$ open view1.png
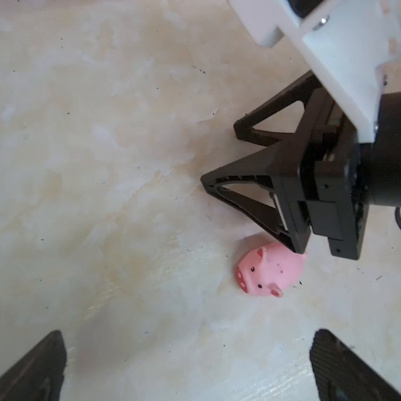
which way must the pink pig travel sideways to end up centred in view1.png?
left
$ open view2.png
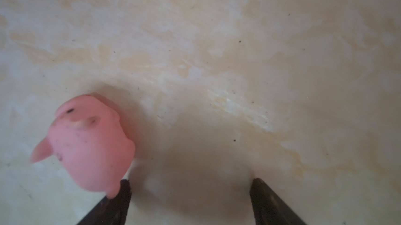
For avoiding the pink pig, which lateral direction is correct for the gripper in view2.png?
right
